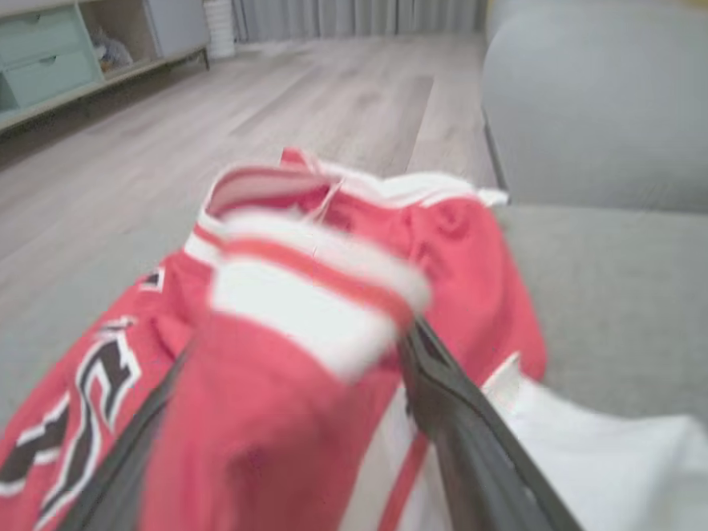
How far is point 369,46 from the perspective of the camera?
2833 mm

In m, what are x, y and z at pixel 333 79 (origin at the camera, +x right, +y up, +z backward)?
(-0.110, 0.994, -2.125)

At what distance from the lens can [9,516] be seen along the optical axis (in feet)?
0.33

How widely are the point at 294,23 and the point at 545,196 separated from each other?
3370mm

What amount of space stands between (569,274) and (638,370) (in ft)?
0.19

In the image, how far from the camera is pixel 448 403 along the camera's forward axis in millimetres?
80

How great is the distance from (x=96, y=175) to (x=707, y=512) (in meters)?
1.59

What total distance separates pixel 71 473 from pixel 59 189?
1.46m

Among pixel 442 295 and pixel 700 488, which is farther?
pixel 442 295

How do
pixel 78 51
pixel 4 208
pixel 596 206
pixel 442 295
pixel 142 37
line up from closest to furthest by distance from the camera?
pixel 442 295, pixel 596 206, pixel 4 208, pixel 78 51, pixel 142 37

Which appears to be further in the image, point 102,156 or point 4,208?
point 102,156

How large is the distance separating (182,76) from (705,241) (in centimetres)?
284.4

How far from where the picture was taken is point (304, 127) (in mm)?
1537

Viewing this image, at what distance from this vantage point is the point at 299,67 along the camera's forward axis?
240.7 cm

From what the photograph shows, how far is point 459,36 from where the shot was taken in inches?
115.09

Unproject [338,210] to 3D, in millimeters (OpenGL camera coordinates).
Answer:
(-9, 30, -216)

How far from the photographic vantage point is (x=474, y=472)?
69 mm

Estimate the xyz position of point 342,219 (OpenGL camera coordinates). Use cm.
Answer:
(-0.6, 2.5, -21.6)

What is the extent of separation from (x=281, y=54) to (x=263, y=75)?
66.9 cm

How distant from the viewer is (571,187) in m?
0.52

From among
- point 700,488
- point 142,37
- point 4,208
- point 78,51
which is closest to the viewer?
point 700,488

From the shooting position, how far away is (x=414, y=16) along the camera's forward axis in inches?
121.81

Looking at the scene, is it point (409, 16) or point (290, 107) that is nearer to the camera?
point (290, 107)
